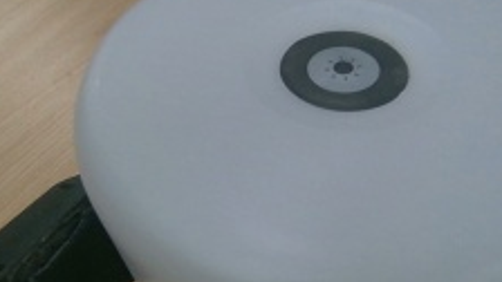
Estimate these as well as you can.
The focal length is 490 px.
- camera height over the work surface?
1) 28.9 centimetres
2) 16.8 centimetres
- 2
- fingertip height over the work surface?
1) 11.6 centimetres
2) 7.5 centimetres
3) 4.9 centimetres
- 2
